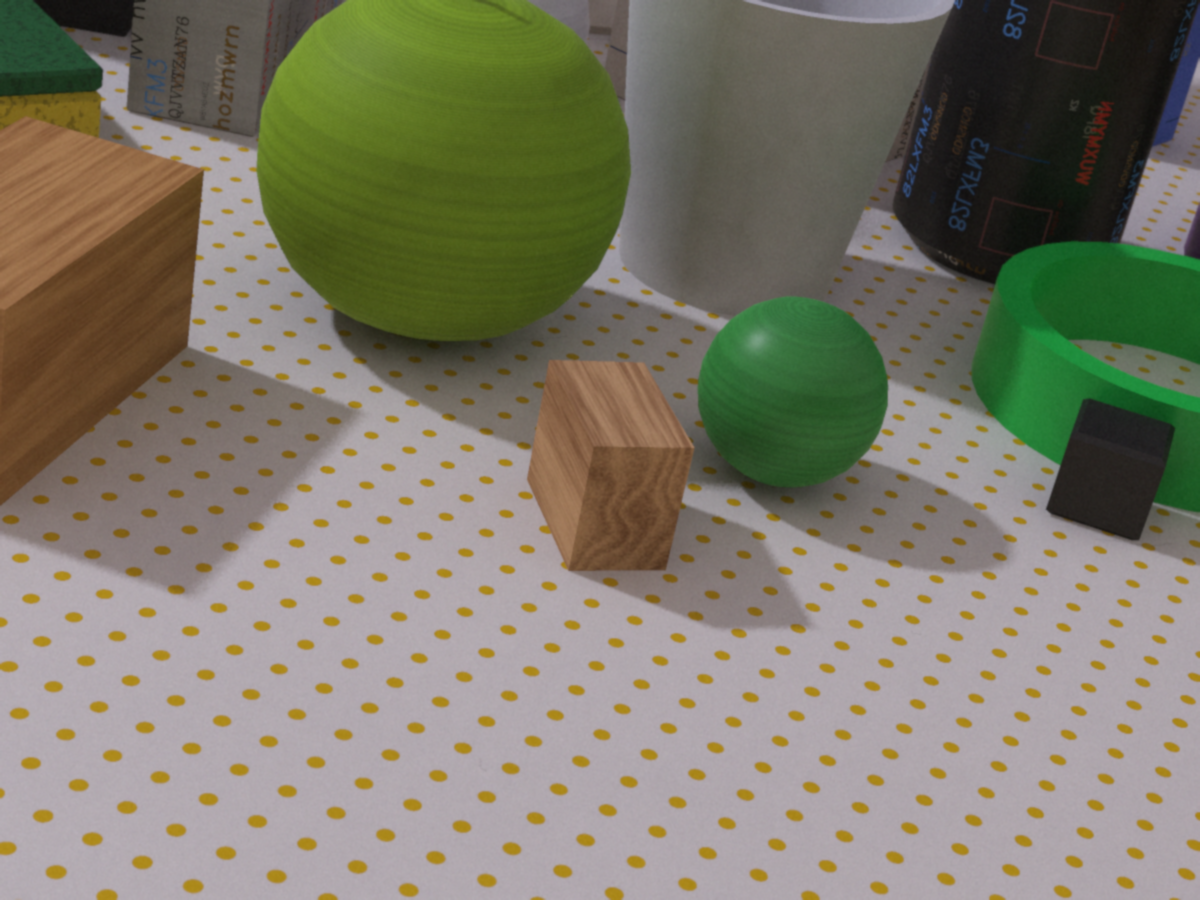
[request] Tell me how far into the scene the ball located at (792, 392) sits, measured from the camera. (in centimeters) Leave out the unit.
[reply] 42.3
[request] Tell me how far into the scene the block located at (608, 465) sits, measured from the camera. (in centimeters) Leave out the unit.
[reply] 39.4
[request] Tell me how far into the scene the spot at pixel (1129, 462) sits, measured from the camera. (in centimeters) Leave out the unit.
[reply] 44.6
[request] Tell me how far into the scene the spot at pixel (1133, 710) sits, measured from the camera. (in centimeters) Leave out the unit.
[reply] 39.8
